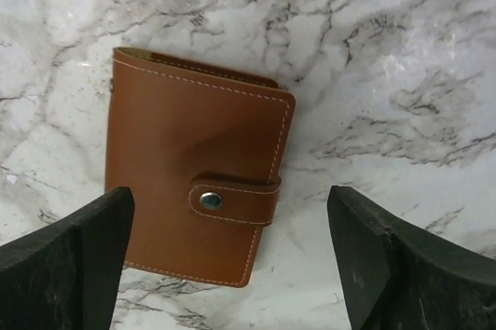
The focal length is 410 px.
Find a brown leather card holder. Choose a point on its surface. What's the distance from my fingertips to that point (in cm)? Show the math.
Where the fingertips would meet: pixel (231, 195), depth ≈ 14.9 cm
Brown leather card holder: pixel (201, 115), depth ≈ 16.8 cm
Ahead = object depth - fingertip depth = 16.8 - 14.9 = 1.9 cm
Right of the fingertips ≈ -1.3 cm
Down from the fingertips ≈ -3.1 cm
Straight-line distance = sqrt(ahead^2 + right^2 + down^2) = sqrt(1.9^2 + (-1.3)^2 + (-3.1)^2) = 3.9 cm
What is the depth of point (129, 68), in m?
0.163
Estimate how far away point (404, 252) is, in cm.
8.6
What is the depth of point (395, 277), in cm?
8.5
